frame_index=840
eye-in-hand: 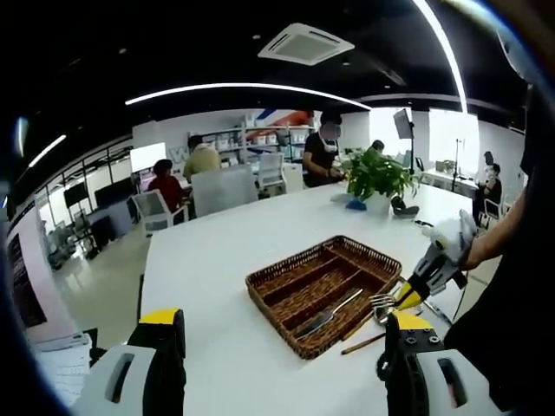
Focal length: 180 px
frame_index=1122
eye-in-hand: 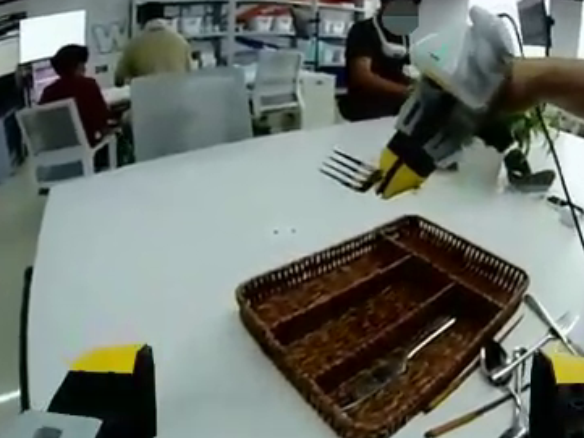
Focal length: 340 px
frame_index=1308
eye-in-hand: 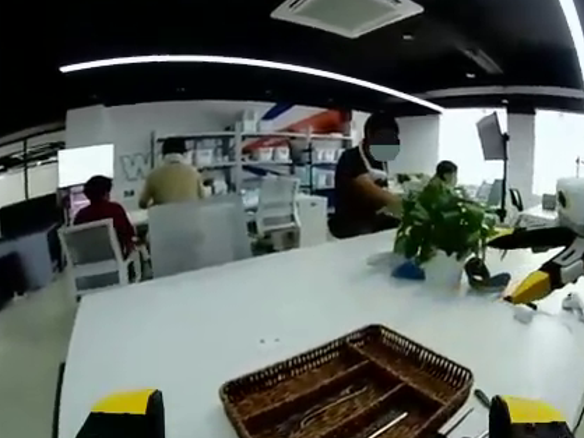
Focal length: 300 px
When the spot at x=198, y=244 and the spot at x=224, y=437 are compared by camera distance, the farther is the spot at x=198, y=244.
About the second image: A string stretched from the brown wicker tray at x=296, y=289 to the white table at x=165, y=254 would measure 219 mm.
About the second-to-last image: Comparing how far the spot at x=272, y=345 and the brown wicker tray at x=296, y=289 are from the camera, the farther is the brown wicker tray at x=296, y=289.
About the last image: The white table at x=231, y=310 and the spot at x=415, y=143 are 5993 mm apart.
